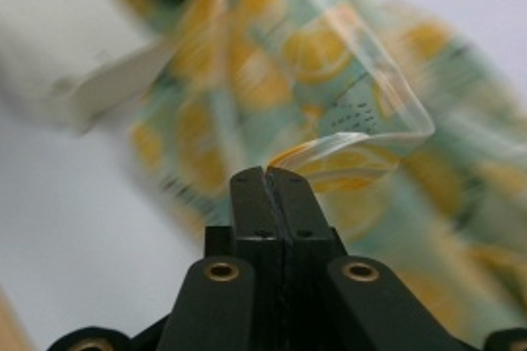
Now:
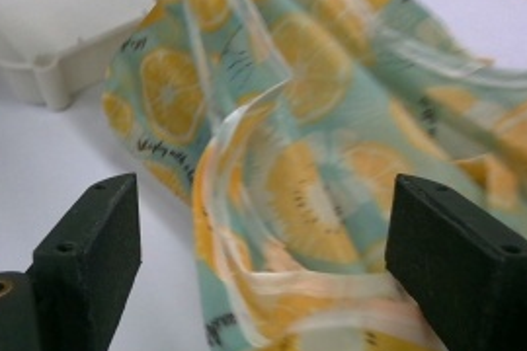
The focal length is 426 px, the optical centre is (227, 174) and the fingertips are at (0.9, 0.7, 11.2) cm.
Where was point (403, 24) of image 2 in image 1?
[455, 82]
